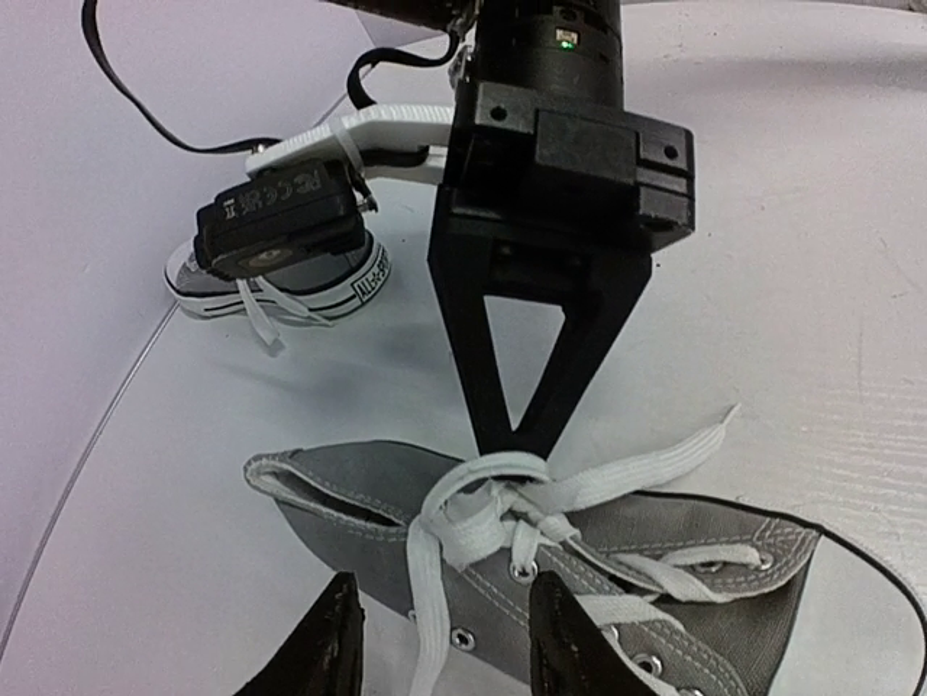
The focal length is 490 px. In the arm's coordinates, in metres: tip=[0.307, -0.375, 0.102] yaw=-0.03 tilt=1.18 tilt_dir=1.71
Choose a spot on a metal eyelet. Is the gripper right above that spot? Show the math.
Metal eyelet: pixel (461, 638)
Where the gripper would land: (553, 629)
Error right in the image ≈ -0.024 m
Error up in the image ≈ -0.005 m
Image right, in the arm's axes = (cos(yaw), sin(yaw)) = (cos(-0.03), sin(-0.03)) = (1.000, -0.030)
Image up, in the arm's axes = (-sin(yaw), cos(yaw)) = (0.030, 1.000)
Move = error right · image right + error up · image up = -0.024 · (1.000, -0.030) + (-0.005) · (0.030, 1.000) = (-0.024, -0.004) m
Goal = tip + move = (0.307, -0.375) + (-0.024, -0.004) = (0.283, -0.379) m
Distance to move = √((-0.024)² + (-0.004)²) = 0.024 m
Lined up (within 0.02 m)? 0.024 ≥ 0.02, so no
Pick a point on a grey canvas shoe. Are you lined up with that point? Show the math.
Grey canvas shoe: pixel (719, 598)
Where the gripper would land: (553, 629)
Error right in the image ≈ 0.058 m
Error up in the image ≈ -0.005 m (measured parallel to the ground, though from here the point appears above the landing spot)
Image right, in the arm's axes = (cos(yaw), sin(yaw)) = (cos(-0.03), sin(-0.03)) = (1.000, -0.030)
Image up, in the arm's axes = (-sin(yaw), cos(yaw)) = (0.030, 1.000)
Move = error right · image right + error up · image up = 0.058 · (1.000, -0.030) + (-0.005) · (0.030, 1.000) = (0.058, -0.007) m
Goal = tip + move = (0.307, -0.375) + (0.058, -0.007) = (0.365, -0.382) m
Distance to move = √(0.058² + (-0.007)²) = 0.058 m
Lined up (within 0.02 m)? 0.058 ≥ 0.02, so no
